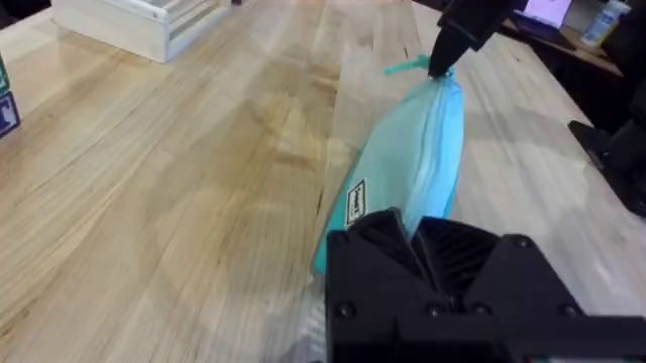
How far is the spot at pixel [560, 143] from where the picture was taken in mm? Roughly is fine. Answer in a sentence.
The depth is 530 mm.

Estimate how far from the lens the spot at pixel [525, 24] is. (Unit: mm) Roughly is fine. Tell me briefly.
Depth: 1596 mm.

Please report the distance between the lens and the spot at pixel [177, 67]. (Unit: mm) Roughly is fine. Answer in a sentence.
The camera is 378 mm from the spot at pixel [177, 67].

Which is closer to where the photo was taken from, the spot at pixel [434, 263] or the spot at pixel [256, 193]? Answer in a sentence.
The spot at pixel [434, 263] is closest.

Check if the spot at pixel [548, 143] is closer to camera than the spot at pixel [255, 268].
no

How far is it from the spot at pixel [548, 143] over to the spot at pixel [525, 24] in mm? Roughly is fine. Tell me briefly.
Roughly 1376 mm in a straight line.

